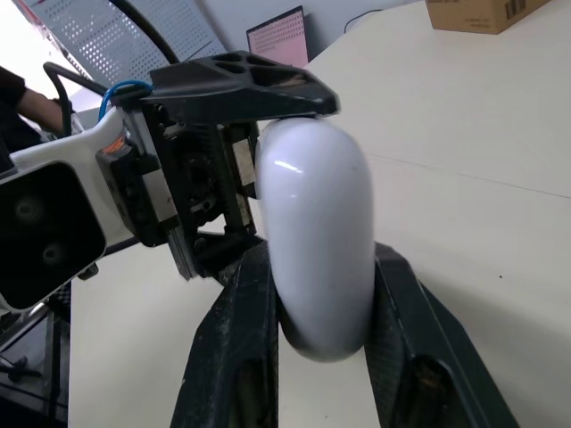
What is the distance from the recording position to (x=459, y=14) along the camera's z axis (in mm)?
502

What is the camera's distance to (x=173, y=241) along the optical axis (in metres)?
0.15

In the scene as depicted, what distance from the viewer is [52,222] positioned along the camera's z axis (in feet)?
0.45

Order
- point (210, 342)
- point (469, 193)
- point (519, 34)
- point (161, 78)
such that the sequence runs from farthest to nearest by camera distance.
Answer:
point (519, 34) > point (469, 193) > point (161, 78) > point (210, 342)

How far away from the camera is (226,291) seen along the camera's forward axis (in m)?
0.07

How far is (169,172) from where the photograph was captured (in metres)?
0.14

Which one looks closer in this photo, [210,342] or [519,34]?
[210,342]

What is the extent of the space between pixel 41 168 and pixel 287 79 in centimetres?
10.6

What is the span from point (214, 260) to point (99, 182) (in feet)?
0.19

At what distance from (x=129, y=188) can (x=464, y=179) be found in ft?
0.93

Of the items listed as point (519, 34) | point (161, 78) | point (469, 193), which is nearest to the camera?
point (161, 78)

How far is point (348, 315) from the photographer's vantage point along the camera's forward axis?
0.222 ft

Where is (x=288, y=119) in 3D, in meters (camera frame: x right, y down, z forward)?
(0.000, -0.020, 0.074)

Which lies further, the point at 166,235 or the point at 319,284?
the point at 166,235

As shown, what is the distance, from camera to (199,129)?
0.14m

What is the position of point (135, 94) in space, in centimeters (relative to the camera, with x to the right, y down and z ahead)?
(-5.5, -4.4, 12.5)

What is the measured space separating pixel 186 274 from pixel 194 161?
2.04 inches

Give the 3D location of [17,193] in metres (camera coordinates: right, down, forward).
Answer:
(-0.101, -0.009, 0.128)

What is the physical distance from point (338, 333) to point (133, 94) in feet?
0.36

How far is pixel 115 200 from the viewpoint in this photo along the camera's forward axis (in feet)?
0.49

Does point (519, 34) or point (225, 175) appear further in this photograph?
point (519, 34)

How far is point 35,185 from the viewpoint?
5.18 inches
